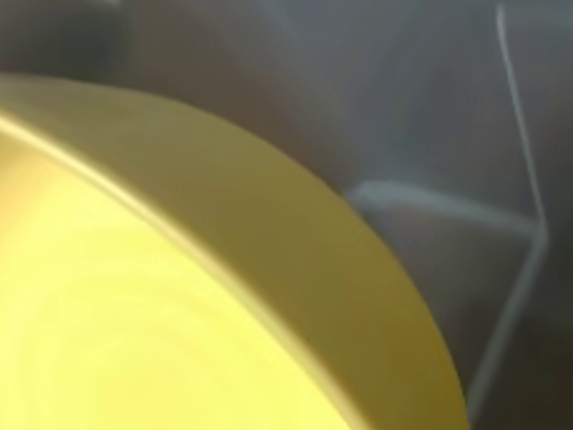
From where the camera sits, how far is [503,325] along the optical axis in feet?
0.755

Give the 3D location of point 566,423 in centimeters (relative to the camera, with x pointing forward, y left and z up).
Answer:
(20.6, -7.4, -5.6)

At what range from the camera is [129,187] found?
0.237 feet

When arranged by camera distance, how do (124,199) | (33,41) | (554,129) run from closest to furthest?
1. (124,199)
2. (33,41)
3. (554,129)

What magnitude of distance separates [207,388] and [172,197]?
0.058 meters

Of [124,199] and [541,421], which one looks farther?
[541,421]

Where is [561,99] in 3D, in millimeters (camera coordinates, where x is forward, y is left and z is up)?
(259, -90, 38)

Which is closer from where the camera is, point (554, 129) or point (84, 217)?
point (84, 217)

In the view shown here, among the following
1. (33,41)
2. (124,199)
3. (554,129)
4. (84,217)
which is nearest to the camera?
(124,199)

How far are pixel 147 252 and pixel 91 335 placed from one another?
0.059ft

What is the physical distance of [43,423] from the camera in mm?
139

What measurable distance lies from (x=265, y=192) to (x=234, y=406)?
47 mm

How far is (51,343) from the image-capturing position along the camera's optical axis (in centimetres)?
13.4

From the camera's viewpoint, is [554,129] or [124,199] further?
[554,129]

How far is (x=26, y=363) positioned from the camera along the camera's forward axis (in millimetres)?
137

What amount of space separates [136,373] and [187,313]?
1.4 cm

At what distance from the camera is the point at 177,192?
0.078 m

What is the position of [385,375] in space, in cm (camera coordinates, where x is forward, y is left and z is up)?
(8.2, -1.0, -1.6)

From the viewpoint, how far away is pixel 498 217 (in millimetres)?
250

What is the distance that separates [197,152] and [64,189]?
0.127 ft

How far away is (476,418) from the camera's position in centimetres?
22.0

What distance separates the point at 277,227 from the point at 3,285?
0.063 meters

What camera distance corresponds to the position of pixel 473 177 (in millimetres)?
262
